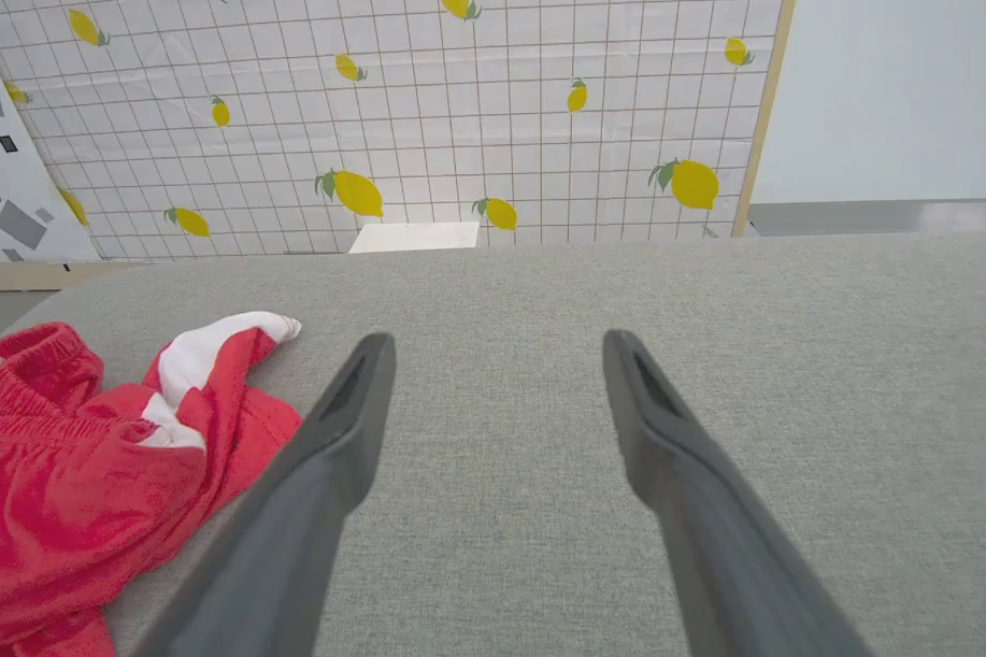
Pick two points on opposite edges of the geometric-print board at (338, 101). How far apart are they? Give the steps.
True size ≈ 115.0 cm
Endpoints: (23, 101), (761, 101)
Size in pixels = 761 − 23 = 738 px
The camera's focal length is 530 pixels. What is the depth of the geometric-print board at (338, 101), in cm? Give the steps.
Distance from the camera = focal length × true size / size in pixels = 530 × 115.0 / 738 = 82.6 cm
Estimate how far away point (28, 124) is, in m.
0.858
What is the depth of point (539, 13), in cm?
72.5
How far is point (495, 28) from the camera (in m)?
0.740
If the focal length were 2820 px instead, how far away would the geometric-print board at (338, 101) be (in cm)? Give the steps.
Distance from the camera = focal length × true size / size in pixels = 2820 × 115.0 / 738 = 439.4 cm
